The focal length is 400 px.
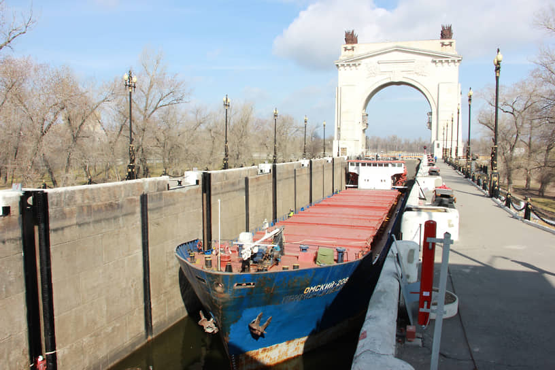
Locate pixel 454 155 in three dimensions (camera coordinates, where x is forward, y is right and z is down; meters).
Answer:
(63.50, 28.03, -4.68)

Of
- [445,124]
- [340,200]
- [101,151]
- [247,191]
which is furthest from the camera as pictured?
[445,124]

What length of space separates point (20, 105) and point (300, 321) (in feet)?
64.5

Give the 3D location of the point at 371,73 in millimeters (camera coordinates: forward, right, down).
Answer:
(67250, 15668, -18631)

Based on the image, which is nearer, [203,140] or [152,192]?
[152,192]

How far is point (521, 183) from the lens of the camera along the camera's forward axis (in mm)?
68062

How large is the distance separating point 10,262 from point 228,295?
13.6 ft

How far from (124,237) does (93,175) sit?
26.6 m

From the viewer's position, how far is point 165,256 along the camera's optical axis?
11.6 meters

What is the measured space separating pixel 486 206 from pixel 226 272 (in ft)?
43.2

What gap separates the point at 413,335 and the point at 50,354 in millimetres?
7016

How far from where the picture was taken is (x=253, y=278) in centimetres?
852

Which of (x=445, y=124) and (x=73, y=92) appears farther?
(x=445, y=124)

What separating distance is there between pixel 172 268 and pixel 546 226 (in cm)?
1158

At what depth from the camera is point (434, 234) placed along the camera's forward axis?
411 centimetres

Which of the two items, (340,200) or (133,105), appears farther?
(133,105)

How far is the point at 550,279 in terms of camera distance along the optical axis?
7.41 meters

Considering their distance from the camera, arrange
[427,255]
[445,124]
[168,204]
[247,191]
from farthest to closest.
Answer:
[445,124] → [247,191] → [168,204] → [427,255]

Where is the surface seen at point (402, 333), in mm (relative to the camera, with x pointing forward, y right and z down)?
(4945, 1546, 1831)

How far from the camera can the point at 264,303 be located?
894cm

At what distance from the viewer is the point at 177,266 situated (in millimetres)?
12086

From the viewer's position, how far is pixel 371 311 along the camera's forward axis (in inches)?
175

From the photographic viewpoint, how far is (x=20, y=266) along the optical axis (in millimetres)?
7633
